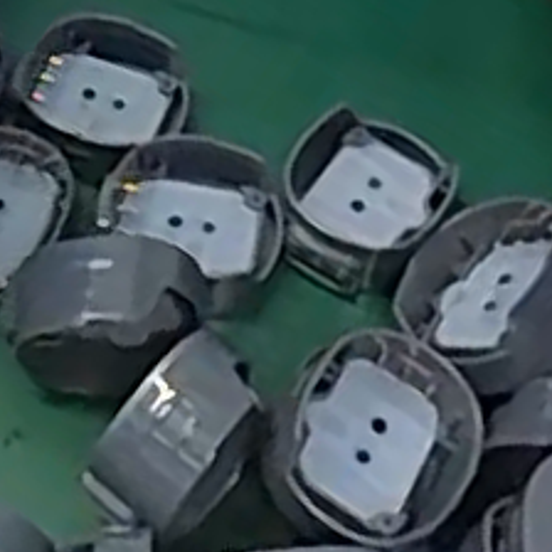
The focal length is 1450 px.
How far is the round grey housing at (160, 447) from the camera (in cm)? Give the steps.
Edges: (244, 363), (115, 522)
Physical size ≈ 2.8 cm
Size in pixels = √((244 − 115)² + (522 − 363)²) = 205 px
Distance = focal length × physical size ÷ size in pixels = 1450 × 2.8 ÷ 205 = 19.8 cm
